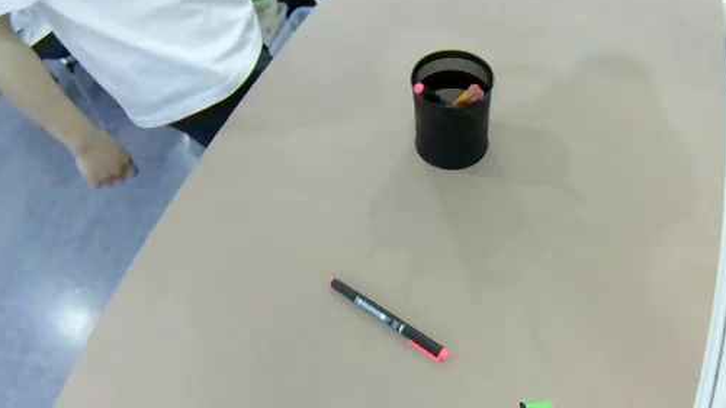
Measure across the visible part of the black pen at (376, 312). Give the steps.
Physical size ≈ 13.4 cm
Endpoints: (331, 281), (445, 358)
Apparent size = √((445 - 331)² + (358 - 281)²) = 138 px
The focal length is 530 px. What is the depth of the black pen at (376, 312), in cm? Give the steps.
Distance from the camera = focal length × physical size / apparent size = 530 × 13.4 / 138 = 51.5 cm
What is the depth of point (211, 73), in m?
0.742
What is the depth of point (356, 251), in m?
0.534
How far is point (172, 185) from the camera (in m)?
1.831
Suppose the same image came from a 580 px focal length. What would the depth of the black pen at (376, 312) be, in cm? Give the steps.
Distance from the camera = focal length × physical size / apparent size = 580 × 13.4 / 138 = 56.3 cm
